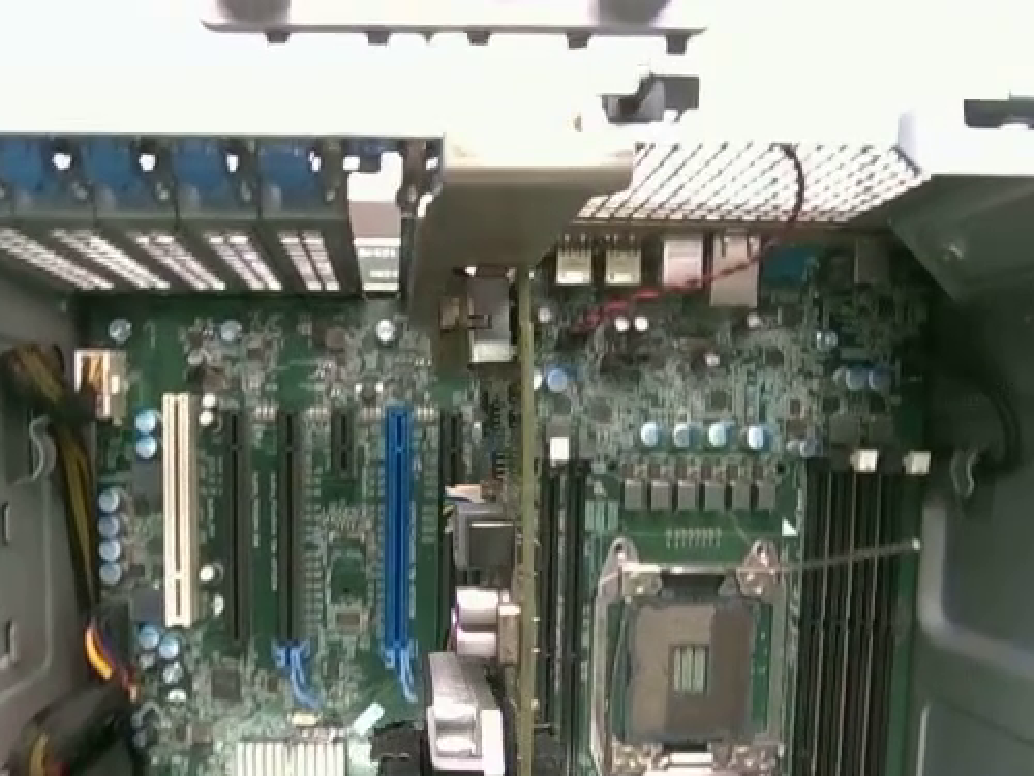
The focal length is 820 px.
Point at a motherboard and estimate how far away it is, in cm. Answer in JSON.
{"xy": [305, 470], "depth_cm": 31.2}
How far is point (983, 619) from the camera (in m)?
0.291
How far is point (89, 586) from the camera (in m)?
0.308
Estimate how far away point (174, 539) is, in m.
0.300
